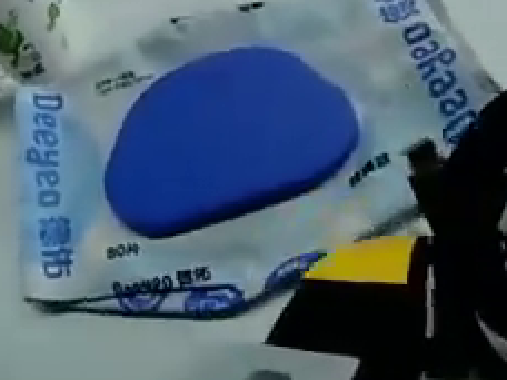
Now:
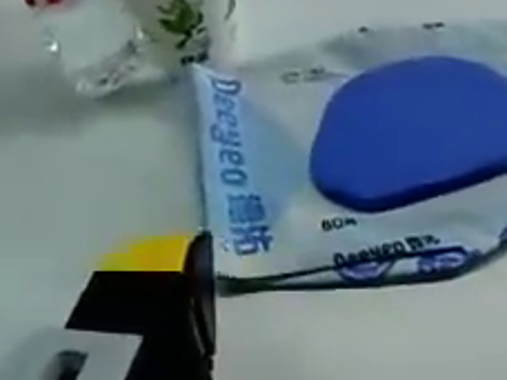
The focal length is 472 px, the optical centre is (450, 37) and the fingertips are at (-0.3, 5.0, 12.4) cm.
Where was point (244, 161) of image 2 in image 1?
[59, 181]
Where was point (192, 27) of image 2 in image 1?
[17, 46]
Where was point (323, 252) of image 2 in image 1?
[107, 280]
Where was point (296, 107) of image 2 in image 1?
[106, 120]
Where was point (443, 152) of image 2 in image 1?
[232, 169]
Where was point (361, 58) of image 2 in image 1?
[171, 56]
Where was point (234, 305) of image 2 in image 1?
[54, 323]
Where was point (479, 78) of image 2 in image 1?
[286, 74]
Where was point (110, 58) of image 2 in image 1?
out of view
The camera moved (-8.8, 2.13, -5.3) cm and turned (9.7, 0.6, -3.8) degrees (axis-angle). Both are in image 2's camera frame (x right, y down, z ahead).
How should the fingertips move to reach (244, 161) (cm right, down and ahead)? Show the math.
In image 1: (59, 181)
Lens distortion: too large to triangulate
Estimated depth ~ 18.7 cm
Right of the camera ~ -9.0 cm
Down from the camera ~ 5.4 cm
Offset = (right, down, depth) - fingertips = (-9.0, 5.4, 18.7) - (-0.3, 5.0, 12.4) = (-8.7, 0.4, 6.3) cm
Would the fingertips close on that exact spot? no
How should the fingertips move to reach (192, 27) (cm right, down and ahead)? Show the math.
In image 1: (17, 46)
Lens distortion: too large to triangulate
Estimated depth ~ 20.7 cm
Right of the camera ~ -12.7 cm
Down from the camera ~ -0.5 cm
Offset = (right, down, depth) - fingertips = (-12.7, -0.5, 20.7) - (-0.3, 5.0, 12.4) = (-12.4, -5.5, 8.3) cm
Would the fingertips close on that exact spot? no
